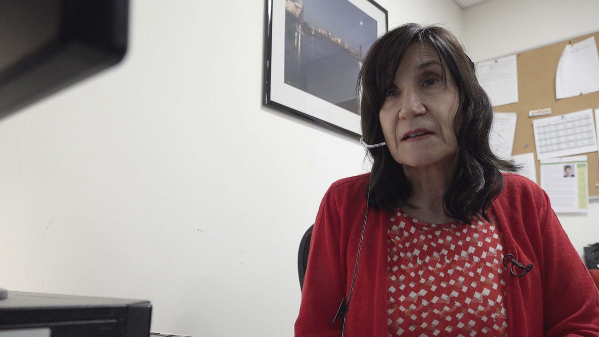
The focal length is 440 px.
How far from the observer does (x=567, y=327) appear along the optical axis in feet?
2.91

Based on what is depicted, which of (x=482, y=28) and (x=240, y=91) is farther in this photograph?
(x=482, y=28)

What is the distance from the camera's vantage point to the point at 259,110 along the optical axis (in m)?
1.56

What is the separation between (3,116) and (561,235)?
106 centimetres

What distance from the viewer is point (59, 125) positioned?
1.03m

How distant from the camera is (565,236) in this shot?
994mm

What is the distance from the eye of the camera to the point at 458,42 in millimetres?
1081

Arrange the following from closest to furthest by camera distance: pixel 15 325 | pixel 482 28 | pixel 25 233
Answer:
pixel 15 325 < pixel 25 233 < pixel 482 28

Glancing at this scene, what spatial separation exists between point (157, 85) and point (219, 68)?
254mm

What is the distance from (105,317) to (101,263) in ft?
2.70

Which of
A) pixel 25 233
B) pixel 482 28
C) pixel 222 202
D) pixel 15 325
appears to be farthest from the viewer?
pixel 482 28

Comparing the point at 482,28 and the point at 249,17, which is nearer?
the point at 249,17

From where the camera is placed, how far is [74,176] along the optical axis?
3.42 feet

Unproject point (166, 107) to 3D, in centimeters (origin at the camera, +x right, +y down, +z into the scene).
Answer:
(-38, -17, 126)

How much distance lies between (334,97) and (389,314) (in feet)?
3.87

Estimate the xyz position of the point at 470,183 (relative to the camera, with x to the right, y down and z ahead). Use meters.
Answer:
(0.41, 0.04, 1.04)

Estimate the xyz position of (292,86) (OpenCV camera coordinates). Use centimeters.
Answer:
(-3, -31, 168)

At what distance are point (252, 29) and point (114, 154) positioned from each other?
709 mm

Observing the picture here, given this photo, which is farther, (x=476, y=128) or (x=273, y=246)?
(x=273, y=246)

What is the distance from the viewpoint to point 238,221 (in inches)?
55.9

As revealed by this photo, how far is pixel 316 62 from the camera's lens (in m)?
1.82

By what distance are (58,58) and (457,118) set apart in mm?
985

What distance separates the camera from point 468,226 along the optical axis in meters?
1.00
